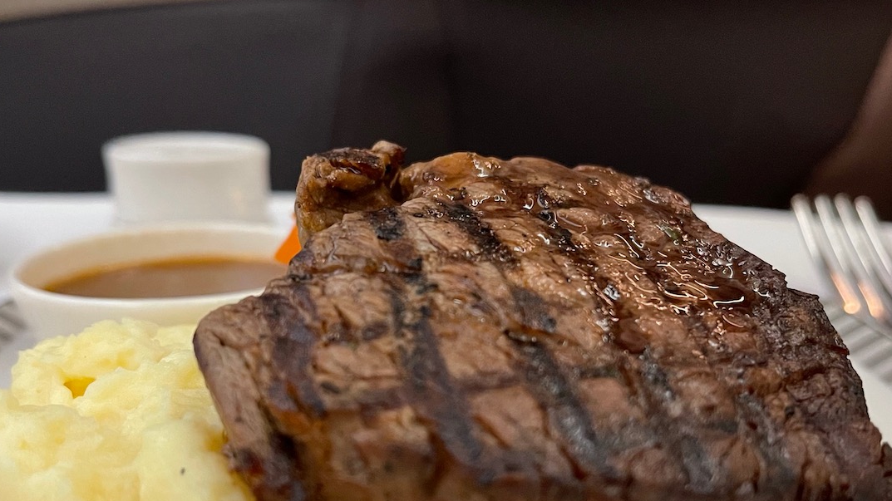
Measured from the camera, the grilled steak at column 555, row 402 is 0.168 meters away.
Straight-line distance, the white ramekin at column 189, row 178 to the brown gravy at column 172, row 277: 0.065 meters.
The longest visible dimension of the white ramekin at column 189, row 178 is 0.047 meters.
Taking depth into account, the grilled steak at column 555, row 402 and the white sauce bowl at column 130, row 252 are 0.143 meters apart.
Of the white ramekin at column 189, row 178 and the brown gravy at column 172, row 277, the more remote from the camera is the white ramekin.
